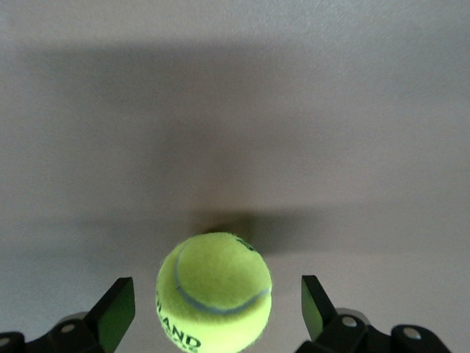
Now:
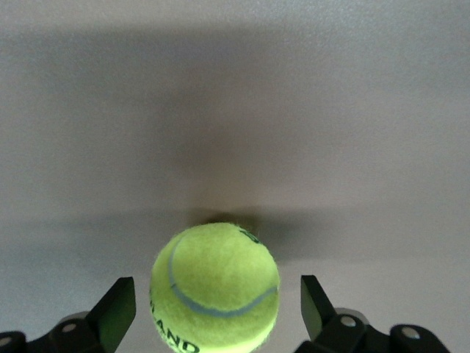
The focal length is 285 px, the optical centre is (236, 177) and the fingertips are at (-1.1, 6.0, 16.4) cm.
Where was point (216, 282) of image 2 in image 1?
[216, 283]
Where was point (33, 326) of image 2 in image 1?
[35, 326]
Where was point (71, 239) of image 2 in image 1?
[77, 239]
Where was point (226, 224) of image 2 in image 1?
[225, 234]
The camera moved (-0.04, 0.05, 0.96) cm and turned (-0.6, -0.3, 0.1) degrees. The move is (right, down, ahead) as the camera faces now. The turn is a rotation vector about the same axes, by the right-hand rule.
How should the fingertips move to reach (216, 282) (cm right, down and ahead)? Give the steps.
Match in image 1: (216, 283)
Lens distortion: small
Corrected for the turn = (216, 283) rotated by (0.6, 0.3, -0.1) degrees = (218, 280)
Disparity in x = 218 - 216 = 2 px, too small to triangulate
Depth by eye ~ 12.3 cm
Right of the camera = (x - centre x) * depth / focal length = (216 - 236) * 12.3 / 285 = -0.9 cm
Down from the camera = (y - centre y) * depth / focal length = (282 - 177) * 12.3 / 285 = 4.5 cm
Offset = (right, down, depth) - fingertips = (-0.9, 4.5, 12.3) - (-1.1, 6.0, 16.4) = (0.2, -1.5, -4.1) cm
Between the fingers? no
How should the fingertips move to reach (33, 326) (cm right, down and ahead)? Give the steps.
Match in image 1: (35, 326)
Lens distortion: small
Corrected for the turn = (35, 326) rotated by (0.6, 0.3, -0.1) degrees = (39, 322)
Disparity in x = 39 - 33 = 6 px, too small to triangulate
Depth by eye ~ 21.7 cm
Right of the camera ~ -15.7 cm
Down from the camera ~ 11.4 cm
Offset = (right, down, depth) - fingertips = (-15.7, 11.4, 21.7) - (-1.1, 6.0, 16.4) = (-14.6, 5.4, 5.3) cm
Between the fingers? no
